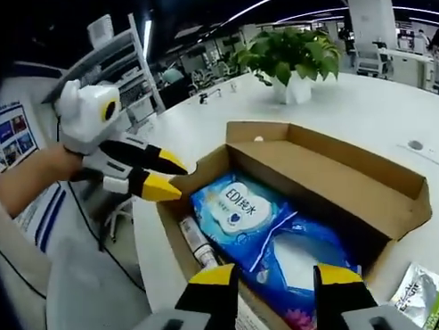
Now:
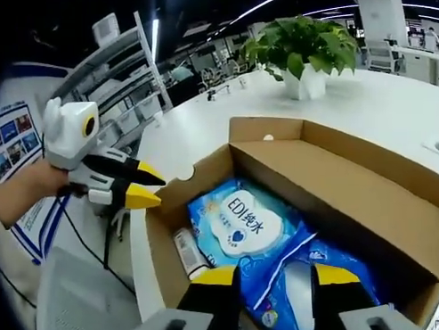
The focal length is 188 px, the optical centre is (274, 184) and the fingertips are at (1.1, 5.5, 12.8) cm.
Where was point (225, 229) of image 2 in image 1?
[224, 213]
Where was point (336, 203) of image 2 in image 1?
[315, 189]
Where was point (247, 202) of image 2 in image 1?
[241, 192]
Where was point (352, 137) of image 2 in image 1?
[331, 139]
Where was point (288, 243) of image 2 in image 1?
[275, 220]
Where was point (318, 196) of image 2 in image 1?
[301, 184]
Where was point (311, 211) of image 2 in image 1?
[293, 195]
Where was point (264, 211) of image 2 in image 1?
[255, 198]
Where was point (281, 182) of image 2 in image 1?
[270, 174]
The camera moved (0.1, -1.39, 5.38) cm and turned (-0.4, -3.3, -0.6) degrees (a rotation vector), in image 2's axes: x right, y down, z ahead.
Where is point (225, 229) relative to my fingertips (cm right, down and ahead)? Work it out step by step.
In image 1: (224, 213)
Lens distortion: small
With the camera's turn undone = (224, 213) rotated by (0.4, 3.3, 0.6) degrees = (235, 211)
Parallax in y = 211 - 229 = -18 px
Pixels from centre = 211 - 184 = 27 px
Depth = (focal length * move down - pixels from centre * move ahead) / parallax = (188 * (-1.39) - 27 * 5.38) / (-18) = (-261.32 - 145.26) / (-18) = -406.58 / (-18) = 22.6 cm
Right of the camera ~ -6.2 cm
Down from the camera ~ 5.7 cm
From the fingertips = (right, down, depth) - fingertips = (-6.2, 5.7, 22.6) - (1.1, 5.5, 12.8) = (-7.3, 0.2, 9.8) cm
Between the fingers? no
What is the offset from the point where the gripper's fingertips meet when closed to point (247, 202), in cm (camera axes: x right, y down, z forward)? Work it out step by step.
In image 1: (241, 192)
Lens distortion: small
With the camera's turn undone = (241, 192) rotated by (0.4, 3.3, 0.6) degrees = (252, 190)
Parallax in y = 190 - 202 = -12 px
Pixels from centre = 190 - 184 = 6 px
Depth = (focal length * move down - pixels from centre * move ahead) / parallax = (188 * (-1.39) - 6 * 5.38) / (-12) = (-261.32 - 32.28) / (-12) = -293.6 / (-12) = 24.5 cm
Right of the camera ~ -3.7 cm
Down from the camera ~ 2.5 cm
From the fingertips = (right, down, depth) - fingertips = (-3.7, 2.5, 24.5) - (1.1, 5.5, 12.8) = (-4.8, -3.0, 11.7) cm
Between the fingers? no
